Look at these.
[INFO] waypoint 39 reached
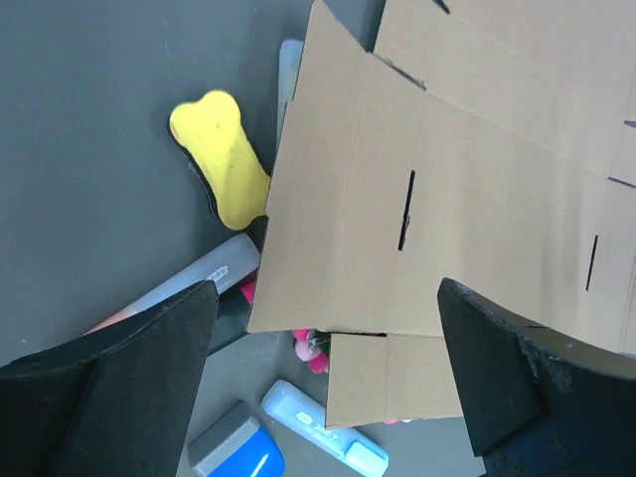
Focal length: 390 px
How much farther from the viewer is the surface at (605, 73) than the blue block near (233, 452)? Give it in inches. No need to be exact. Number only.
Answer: 6
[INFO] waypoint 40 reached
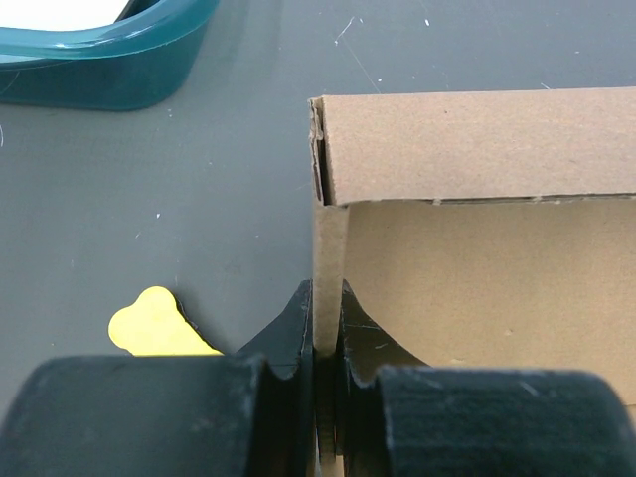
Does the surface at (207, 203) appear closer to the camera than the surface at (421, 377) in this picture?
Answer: no
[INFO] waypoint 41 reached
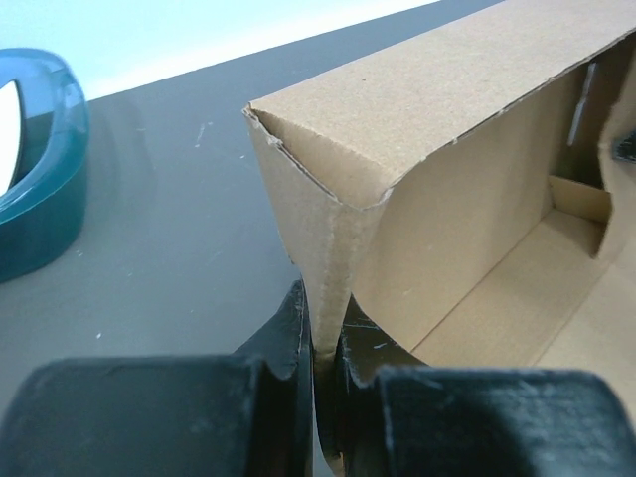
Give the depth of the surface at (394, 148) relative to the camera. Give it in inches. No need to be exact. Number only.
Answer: 3
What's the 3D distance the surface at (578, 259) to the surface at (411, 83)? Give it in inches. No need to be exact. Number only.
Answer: 10
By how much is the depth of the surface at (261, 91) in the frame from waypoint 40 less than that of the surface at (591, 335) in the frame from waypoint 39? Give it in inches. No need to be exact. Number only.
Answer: 4
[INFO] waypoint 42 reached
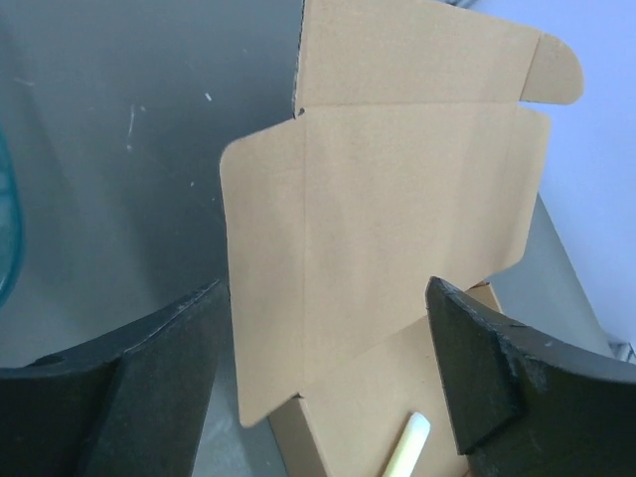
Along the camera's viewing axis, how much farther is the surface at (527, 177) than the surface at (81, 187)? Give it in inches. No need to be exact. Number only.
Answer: 5
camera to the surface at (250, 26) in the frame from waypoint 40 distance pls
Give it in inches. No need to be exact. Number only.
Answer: 13
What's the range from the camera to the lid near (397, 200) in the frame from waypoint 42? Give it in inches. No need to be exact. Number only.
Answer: 11
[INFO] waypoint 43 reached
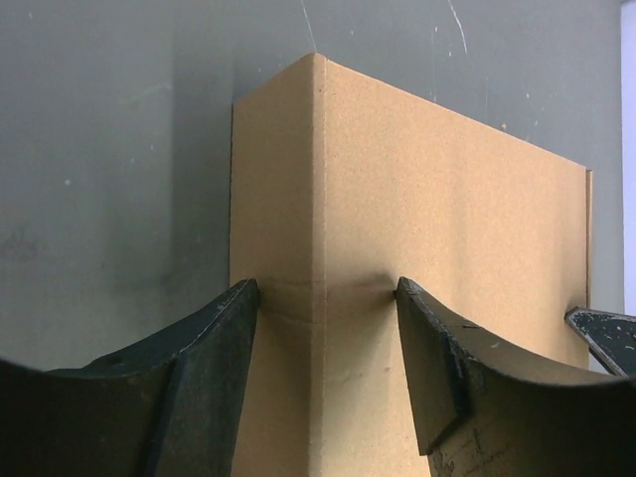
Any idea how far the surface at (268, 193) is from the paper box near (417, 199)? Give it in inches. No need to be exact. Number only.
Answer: 2
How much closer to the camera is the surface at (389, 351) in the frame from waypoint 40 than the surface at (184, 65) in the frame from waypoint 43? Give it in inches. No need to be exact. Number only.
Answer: 3
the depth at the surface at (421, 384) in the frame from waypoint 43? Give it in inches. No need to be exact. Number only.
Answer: 4
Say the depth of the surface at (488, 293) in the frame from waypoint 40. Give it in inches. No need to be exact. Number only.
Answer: 7
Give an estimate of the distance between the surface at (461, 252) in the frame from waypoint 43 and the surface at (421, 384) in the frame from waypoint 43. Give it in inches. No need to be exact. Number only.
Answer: 3
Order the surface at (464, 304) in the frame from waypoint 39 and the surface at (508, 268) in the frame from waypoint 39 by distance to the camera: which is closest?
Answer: surface at (464, 304) in the frame from waypoint 39
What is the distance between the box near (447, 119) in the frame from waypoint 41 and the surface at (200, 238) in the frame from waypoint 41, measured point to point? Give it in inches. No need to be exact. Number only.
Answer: 11
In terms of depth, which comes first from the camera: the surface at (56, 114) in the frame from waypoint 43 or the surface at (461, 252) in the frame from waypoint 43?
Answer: surface at (56, 114) in the frame from waypoint 43
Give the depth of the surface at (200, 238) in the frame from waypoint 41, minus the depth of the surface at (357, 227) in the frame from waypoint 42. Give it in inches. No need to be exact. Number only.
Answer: 3
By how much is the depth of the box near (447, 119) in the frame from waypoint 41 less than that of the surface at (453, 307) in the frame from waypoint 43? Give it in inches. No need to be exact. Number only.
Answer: 3
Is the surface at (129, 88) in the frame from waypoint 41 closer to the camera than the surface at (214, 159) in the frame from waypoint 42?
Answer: no
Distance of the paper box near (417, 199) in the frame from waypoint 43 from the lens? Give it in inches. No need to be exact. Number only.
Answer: 6
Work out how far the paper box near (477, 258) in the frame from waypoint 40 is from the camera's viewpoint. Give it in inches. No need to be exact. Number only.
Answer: 6
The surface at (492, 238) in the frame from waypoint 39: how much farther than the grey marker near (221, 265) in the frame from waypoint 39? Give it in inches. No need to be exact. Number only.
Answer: 5
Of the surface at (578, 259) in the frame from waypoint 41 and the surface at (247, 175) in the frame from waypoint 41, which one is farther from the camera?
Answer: surface at (247, 175) in the frame from waypoint 41
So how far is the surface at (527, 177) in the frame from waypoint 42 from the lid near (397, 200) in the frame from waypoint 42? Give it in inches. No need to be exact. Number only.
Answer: 8
